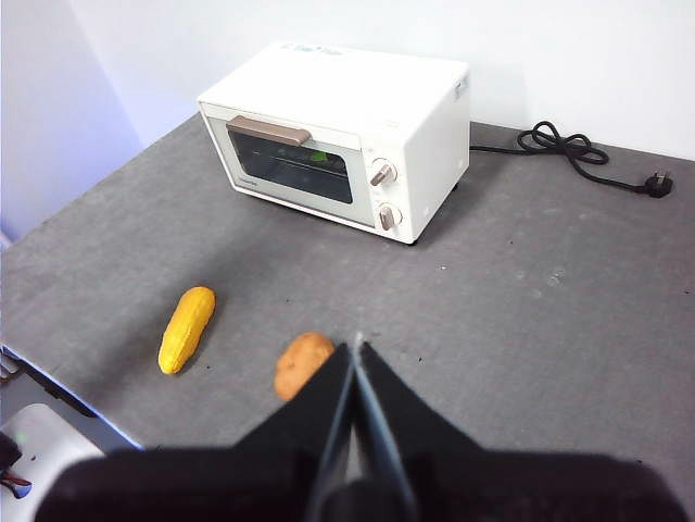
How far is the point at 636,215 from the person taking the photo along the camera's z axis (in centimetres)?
71.9

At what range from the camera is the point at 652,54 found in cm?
70.6

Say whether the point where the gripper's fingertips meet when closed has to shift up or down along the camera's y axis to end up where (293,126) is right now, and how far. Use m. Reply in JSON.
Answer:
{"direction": "up", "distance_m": 0.208}

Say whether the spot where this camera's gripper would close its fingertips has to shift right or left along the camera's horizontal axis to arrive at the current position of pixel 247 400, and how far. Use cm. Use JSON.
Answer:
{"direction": "left", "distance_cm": 13.5}

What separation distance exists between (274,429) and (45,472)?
25.41 inches

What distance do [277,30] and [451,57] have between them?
0.387 m

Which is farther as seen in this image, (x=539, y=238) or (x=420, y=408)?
(x=539, y=238)

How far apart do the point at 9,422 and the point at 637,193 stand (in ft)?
3.082

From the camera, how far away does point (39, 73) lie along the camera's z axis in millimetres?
1397

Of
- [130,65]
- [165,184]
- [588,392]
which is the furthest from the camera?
[130,65]

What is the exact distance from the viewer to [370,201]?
2.276 ft

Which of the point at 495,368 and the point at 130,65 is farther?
the point at 130,65

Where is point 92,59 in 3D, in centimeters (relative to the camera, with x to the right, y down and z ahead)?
(-80.3, -61.0, 149.8)

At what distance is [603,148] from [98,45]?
1.371 m

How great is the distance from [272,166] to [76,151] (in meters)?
1.103

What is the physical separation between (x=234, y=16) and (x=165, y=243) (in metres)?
0.553

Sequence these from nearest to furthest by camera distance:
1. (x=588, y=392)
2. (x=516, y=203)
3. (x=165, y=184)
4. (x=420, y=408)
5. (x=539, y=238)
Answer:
(x=420, y=408) < (x=588, y=392) < (x=539, y=238) < (x=516, y=203) < (x=165, y=184)

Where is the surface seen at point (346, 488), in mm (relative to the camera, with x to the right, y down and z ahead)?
(-2, 47, 100)

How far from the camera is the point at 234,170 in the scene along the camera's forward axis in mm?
837

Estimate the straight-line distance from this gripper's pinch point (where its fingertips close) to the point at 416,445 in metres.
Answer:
0.055

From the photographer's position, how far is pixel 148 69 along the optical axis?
1374 mm

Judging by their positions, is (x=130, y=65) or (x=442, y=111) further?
(x=130, y=65)

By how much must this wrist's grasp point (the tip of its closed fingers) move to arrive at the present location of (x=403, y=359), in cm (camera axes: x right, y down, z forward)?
(5.9, 9.9, 47.9)

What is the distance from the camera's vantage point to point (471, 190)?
2.669ft

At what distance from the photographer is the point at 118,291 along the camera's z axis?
0.771 metres

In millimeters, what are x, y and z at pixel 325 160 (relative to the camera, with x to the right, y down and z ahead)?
(-44, -140, 691)

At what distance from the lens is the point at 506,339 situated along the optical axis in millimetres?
610
